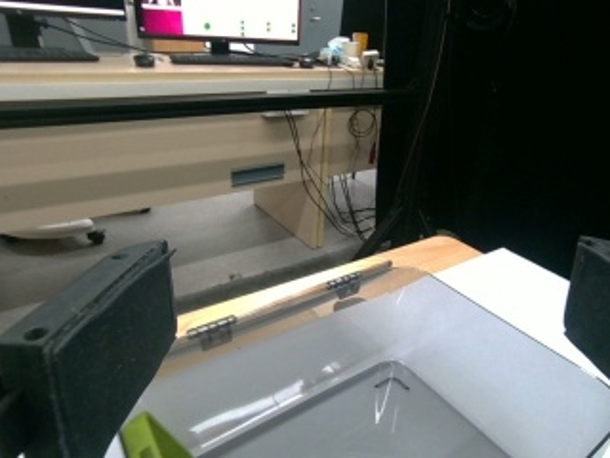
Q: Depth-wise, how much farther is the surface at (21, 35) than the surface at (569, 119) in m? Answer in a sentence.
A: The depth of the surface at (21, 35) minus the depth of the surface at (569, 119) comes out to 0.27 m.
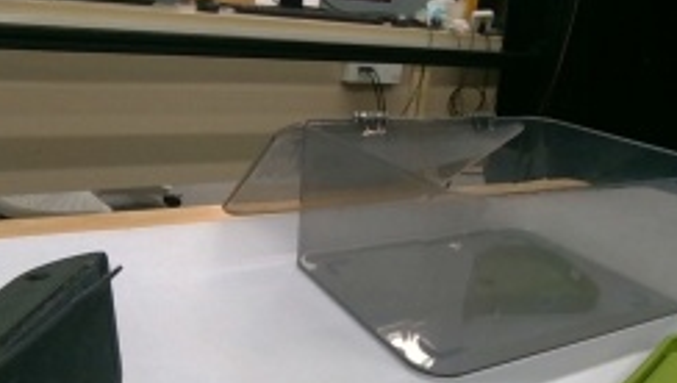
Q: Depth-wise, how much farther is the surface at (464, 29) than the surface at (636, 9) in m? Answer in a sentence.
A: The depth of the surface at (464, 29) minus the depth of the surface at (636, 9) comes out to 0.35 m.
